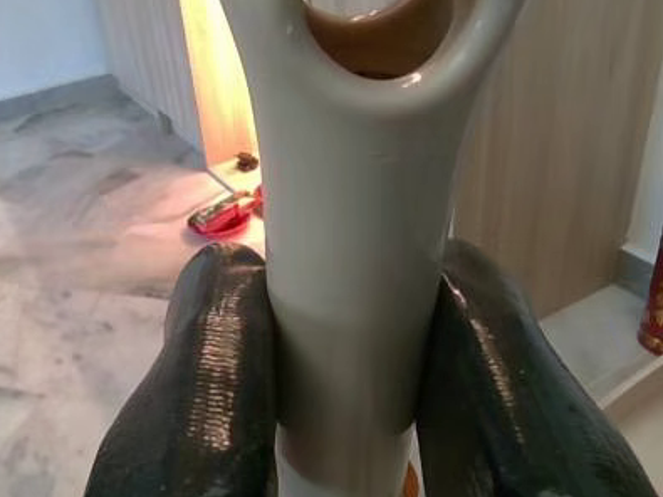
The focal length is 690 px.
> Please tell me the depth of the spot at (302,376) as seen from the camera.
82 millimeters
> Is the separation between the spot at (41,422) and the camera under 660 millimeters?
nope
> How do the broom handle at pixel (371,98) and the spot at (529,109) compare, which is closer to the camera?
the broom handle at pixel (371,98)
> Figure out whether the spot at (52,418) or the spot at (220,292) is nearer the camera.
the spot at (220,292)
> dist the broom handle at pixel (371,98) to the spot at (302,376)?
36 millimeters
